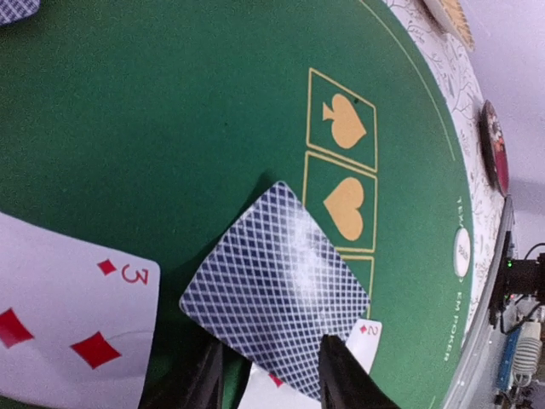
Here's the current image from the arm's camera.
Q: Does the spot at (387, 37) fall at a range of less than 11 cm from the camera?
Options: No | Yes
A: No
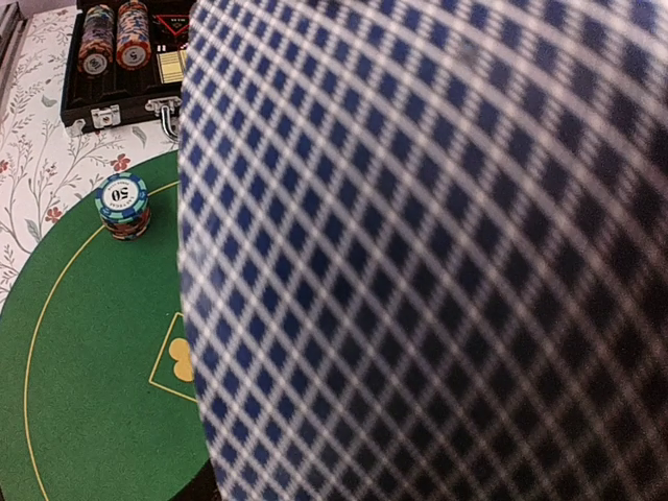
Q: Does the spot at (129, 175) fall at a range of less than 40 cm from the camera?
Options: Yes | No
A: Yes
